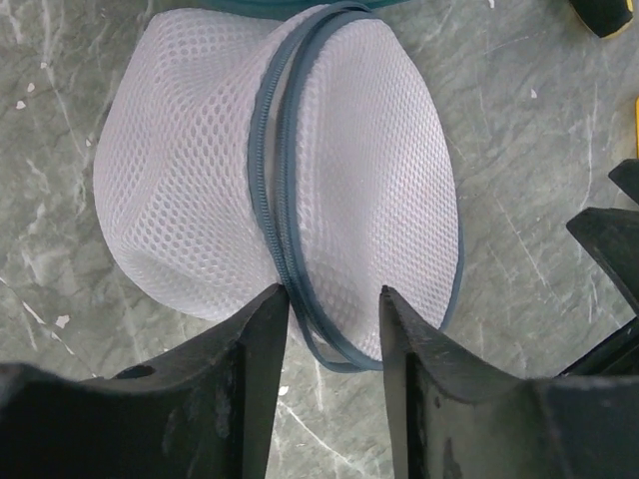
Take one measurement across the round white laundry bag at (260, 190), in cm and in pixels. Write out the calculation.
Real size ≈ 18.0 cm
Edges: (95, 198), (453, 182)
Size in the image = √((453 - 95)² + (198 - 182)²) = 358 px
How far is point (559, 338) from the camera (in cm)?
34.6
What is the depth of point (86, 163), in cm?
23.7
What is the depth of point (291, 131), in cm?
13.9
